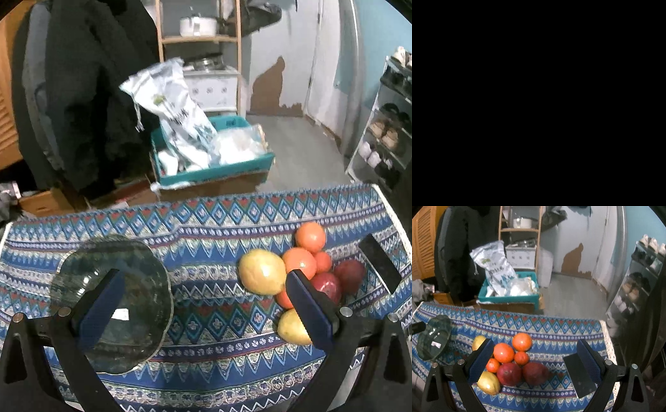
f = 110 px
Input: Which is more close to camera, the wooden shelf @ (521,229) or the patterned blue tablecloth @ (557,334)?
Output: The patterned blue tablecloth
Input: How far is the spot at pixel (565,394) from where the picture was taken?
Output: 23.7 cm
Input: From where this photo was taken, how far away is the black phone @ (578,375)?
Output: 27.7 cm
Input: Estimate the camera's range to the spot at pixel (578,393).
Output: 23.0 cm
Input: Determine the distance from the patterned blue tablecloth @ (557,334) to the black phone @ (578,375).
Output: 17.6 cm
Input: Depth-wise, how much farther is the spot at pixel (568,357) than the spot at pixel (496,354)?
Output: 5.5 cm
